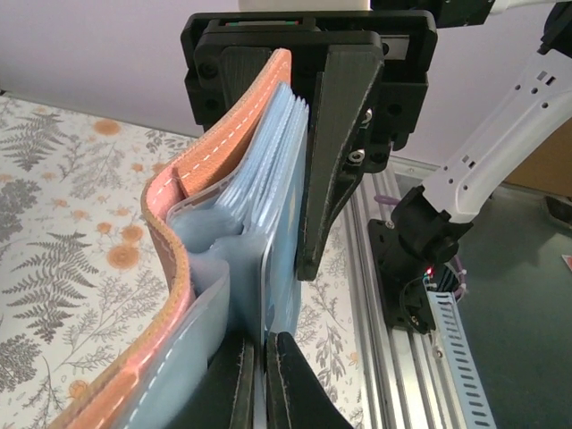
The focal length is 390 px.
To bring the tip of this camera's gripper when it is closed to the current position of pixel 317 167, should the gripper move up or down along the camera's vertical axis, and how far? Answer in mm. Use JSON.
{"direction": "up", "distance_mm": 49}

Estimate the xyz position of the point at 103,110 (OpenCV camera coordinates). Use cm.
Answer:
(-37.2, -21.2, 75.5)

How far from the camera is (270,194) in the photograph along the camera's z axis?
9.2 centimetres

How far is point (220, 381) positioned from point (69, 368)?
0.406 m

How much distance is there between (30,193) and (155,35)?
0.345m

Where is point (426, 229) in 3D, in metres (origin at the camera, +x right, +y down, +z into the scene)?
(0.175, 0.018, 0.500)

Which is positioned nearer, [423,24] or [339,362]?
[423,24]

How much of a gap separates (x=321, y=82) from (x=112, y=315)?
40.7 centimetres

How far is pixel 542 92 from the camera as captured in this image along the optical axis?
40.4cm

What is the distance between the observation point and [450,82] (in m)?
0.731

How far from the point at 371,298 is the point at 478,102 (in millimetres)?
457

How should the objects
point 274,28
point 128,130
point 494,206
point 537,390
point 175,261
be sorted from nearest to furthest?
point 175,261
point 274,28
point 537,390
point 128,130
point 494,206

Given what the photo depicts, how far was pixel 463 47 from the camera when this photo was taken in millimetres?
689

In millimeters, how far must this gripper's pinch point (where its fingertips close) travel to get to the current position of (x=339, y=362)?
418

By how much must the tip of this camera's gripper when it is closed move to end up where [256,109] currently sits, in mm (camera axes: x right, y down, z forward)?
(-2, -62, 8)

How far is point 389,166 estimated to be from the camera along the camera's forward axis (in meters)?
0.815

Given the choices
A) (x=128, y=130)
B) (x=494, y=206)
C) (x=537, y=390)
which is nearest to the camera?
(x=537, y=390)

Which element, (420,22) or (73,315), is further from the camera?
(73,315)

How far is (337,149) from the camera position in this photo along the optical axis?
12.8 centimetres

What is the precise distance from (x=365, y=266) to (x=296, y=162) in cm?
52.2

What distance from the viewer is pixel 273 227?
91 millimetres

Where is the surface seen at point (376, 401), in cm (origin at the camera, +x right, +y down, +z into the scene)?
(10.5, 21.9, 46.0)

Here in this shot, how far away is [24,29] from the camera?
0.643 metres

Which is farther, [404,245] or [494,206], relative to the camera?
[494,206]

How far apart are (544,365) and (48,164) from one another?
30.73 inches

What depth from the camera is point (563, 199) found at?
89.6 centimetres

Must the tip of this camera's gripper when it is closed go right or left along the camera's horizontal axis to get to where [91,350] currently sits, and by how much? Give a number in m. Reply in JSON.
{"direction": "left", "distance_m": 0.206}
